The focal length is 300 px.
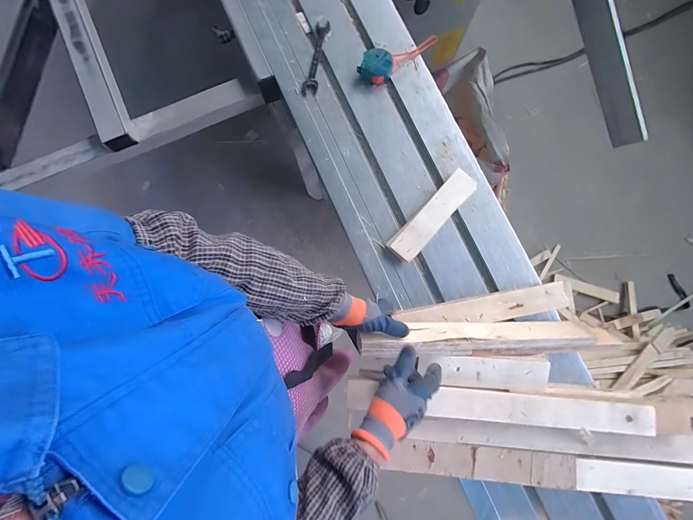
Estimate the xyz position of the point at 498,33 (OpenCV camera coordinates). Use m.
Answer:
(0.673, -1.001, 1.339)

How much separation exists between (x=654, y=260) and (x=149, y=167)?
218.5cm

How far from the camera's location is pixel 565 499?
541mm

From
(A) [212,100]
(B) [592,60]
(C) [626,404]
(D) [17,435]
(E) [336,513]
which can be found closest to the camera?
(D) [17,435]

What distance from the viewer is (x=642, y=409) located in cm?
50.8

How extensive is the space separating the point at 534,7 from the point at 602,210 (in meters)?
0.94

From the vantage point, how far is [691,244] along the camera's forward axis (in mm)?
1380

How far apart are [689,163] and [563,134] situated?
0.61 m

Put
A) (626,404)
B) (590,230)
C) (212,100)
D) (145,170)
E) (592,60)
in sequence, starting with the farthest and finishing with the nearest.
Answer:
(590,230) > (145,170) > (592,60) > (212,100) > (626,404)

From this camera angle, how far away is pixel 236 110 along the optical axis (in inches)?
28.01

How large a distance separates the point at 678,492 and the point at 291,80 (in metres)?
1.05

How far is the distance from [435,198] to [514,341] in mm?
298

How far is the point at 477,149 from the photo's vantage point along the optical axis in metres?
1.26

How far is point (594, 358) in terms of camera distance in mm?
1165

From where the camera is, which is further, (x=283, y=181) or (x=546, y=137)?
(x=546, y=137)

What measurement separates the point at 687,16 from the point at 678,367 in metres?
1.88

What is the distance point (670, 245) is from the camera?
54.63 inches

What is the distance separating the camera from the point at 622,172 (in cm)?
143.2

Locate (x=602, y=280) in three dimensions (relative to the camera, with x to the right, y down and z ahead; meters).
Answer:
(1.148, 0.090, 1.355)

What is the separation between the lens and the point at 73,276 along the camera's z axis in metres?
0.18

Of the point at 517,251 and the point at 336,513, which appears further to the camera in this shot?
the point at 517,251

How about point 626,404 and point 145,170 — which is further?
point 145,170

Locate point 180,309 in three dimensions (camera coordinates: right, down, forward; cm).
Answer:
(-12.3, 3.6, 22.4)
